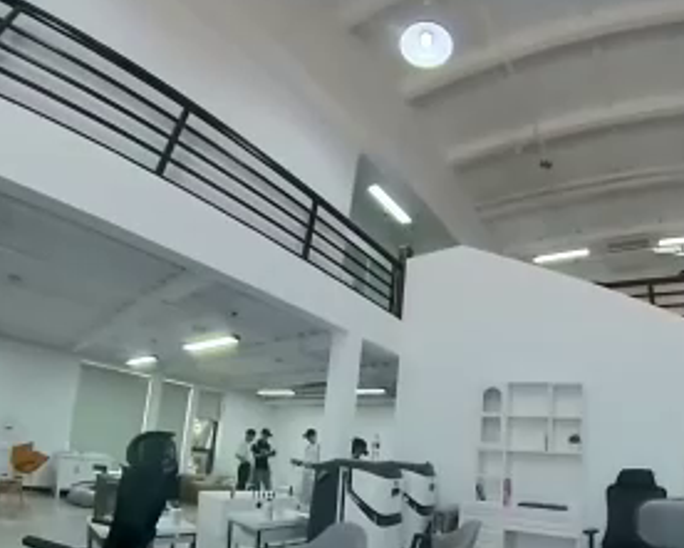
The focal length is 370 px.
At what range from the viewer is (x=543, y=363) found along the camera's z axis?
10.019 ft

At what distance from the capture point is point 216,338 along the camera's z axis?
4.12m

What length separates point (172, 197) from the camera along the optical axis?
2569 millimetres

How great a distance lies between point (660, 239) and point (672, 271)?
92.2cm

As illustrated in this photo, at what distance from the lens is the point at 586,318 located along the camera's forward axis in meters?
3.03

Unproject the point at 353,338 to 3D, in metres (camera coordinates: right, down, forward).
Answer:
(0.106, 0.633, 3.713)

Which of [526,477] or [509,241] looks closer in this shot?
[526,477]

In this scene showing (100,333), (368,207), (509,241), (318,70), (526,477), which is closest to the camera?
(526,477)

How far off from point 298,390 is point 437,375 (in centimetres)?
313.3

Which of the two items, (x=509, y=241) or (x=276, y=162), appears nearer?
(x=276, y=162)

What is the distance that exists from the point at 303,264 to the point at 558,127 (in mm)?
4355

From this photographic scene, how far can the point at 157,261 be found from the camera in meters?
3.19

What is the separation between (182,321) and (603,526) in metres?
4.88

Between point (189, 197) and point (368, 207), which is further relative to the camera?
point (368, 207)

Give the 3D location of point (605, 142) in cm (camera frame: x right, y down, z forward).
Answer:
(388.4, -226.6, 510.4)

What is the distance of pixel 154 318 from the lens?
14.274 feet

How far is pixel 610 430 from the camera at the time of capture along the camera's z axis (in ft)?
8.03

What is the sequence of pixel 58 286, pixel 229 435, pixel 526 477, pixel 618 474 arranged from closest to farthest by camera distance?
1. pixel 618 474
2. pixel 526 477
3. pixel 58 286
4. pixel 229 435

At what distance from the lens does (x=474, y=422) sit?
3156 mm

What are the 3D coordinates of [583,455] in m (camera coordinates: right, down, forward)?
(2.026, 1.402, 2.457)

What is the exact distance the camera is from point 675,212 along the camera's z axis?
5.66 meters

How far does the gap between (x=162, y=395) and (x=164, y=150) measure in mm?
4204

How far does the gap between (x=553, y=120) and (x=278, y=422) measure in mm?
6553
